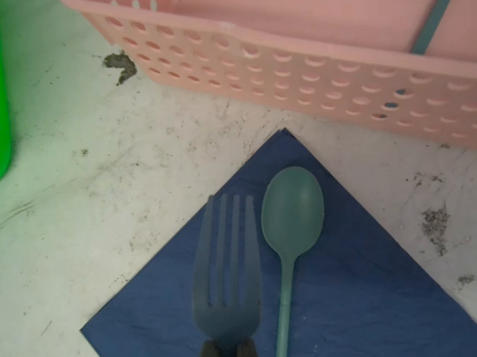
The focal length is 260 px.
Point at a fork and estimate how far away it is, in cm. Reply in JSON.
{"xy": [226, 321], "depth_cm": 8.4}
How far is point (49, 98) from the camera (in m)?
0.223
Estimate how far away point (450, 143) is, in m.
0.165
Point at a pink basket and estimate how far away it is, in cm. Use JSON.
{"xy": [301, 45], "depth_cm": 10.6}
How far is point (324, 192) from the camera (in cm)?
17.6
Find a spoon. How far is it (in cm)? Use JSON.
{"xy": [293, 198], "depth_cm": 17.1}
